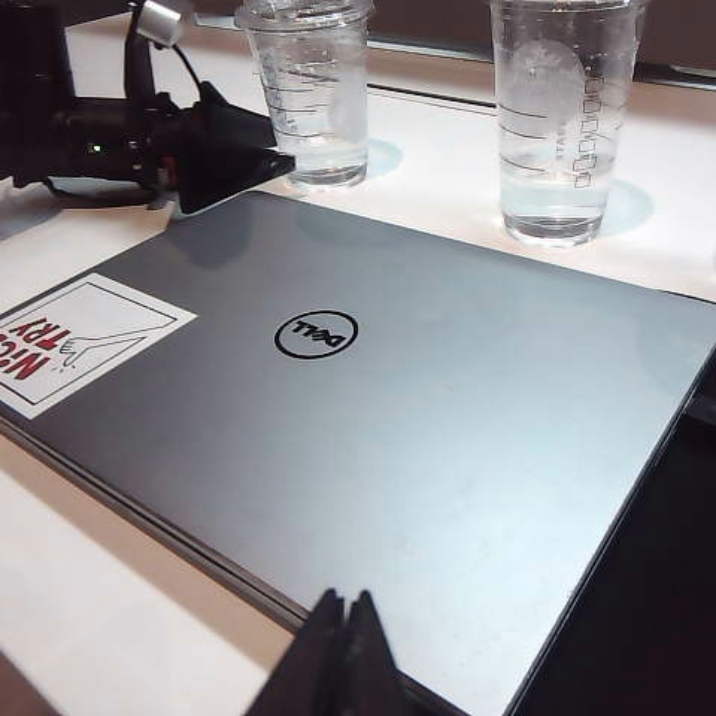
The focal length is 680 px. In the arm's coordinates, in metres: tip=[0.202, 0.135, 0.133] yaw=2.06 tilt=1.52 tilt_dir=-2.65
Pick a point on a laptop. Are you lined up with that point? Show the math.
Laptop: at (376, 431)
Spot straight below the gripper: below the image
Gap right in the image ≈ -0.011 m
Gap up in the image ≈ 0.143 m
Image right, in the arm's axes = (cos(yaw), sin(yaw)) = (cos(2.06), sin(2.06)) = (-0.470, 0.883)
Image up, in the arm's axes = (-sin(yaw), cos(yaw)) = (-0.883, -0.470)
Move = gap right × image right + gap up × image up = -0.011 × (-0.470, 0.883) + 0.143 × (-0.883, -0.470) = (-0.121, -0.077) m
New position = tip + move = (0.202, 0.135) + (-0.121, -0.077) = (0.081, 0.058) m
Distance to move = √((-0.121)² + (-0.077)²) = 0.143 m
Lined up (within 0.02 m)? 0.143 ≥ 0.02, so no
